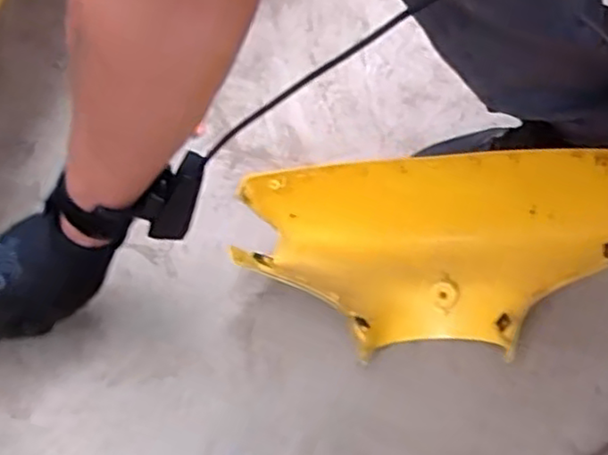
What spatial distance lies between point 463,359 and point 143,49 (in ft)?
1.13

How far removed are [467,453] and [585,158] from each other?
0.24 metres

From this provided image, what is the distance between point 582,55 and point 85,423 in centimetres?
47.4

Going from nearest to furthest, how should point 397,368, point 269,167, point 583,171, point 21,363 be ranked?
point 583,171 < point 397,368 < point 21,363 < point 269,167

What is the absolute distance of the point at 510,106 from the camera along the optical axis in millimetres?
481

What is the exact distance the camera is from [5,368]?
0.59 meters

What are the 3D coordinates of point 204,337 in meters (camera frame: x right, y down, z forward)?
(-0.083, 0.095, 0.582)

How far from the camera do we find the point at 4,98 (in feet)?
2.70

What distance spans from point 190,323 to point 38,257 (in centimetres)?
14.3

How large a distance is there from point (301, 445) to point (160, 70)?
302mm

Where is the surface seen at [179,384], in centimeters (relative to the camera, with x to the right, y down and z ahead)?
(-10.0, 13.0, 56.1)

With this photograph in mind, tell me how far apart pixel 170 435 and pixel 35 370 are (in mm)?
138

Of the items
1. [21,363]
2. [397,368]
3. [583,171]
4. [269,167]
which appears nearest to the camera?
[583,171]

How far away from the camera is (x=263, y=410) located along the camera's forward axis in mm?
531

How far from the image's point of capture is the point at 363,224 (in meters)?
0.56

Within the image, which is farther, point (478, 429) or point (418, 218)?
point (418, 218)

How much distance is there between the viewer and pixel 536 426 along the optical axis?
485 millimetres

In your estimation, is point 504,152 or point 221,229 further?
point 221,229

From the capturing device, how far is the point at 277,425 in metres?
0.52

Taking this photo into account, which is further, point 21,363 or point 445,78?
point 445,78

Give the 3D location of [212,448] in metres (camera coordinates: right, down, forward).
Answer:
(-0.068, 0.170, 0.524)

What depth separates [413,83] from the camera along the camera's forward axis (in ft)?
2.33

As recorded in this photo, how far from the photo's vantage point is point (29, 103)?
0.84 meters
